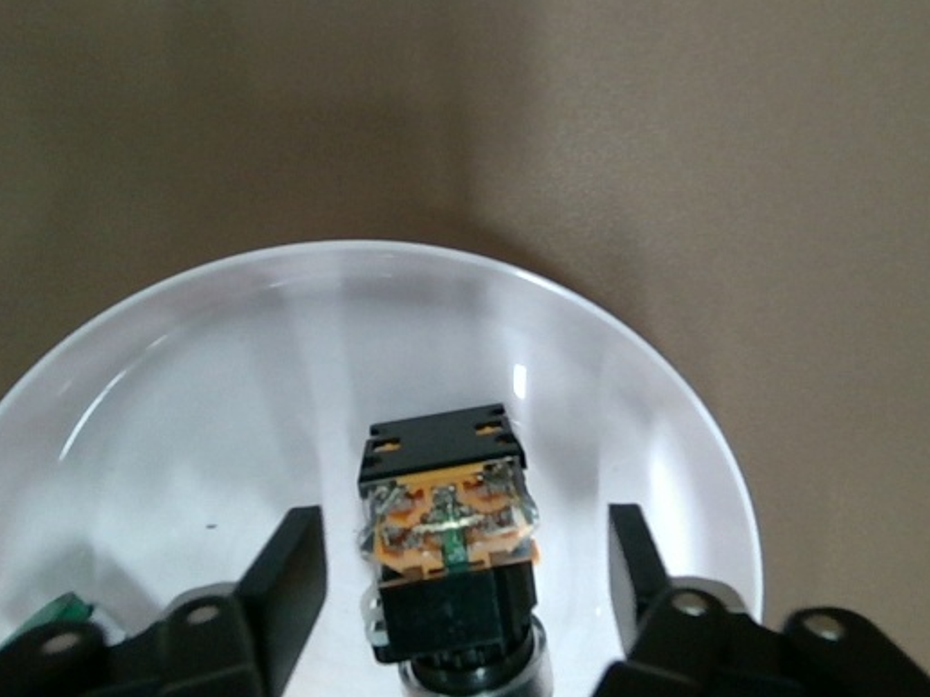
distance from fingertips to the white plate at [128, 479] (centimetres) = 8
